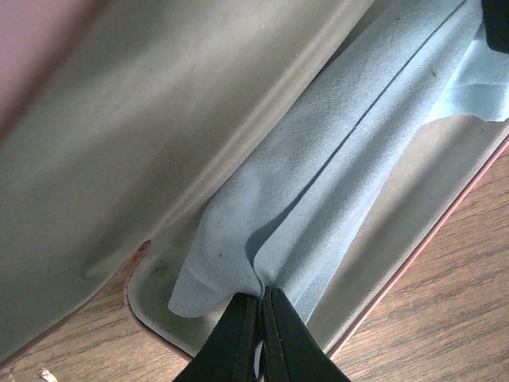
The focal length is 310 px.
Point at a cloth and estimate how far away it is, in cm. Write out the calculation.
Location: (280, 226)
Edge pixels: (196, 316), (477, 30)
Apparent span = sqrt((477 - 196)^2 + (316 - 30)^2) = 401 px
Physical span ≈ 11.0 cm
Depth = focal length * physical span / apparent span = 310 * 11.0 / 401 = 8.5 cm
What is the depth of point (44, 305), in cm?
8.4
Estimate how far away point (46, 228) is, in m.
0.078
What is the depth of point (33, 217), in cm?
7.7
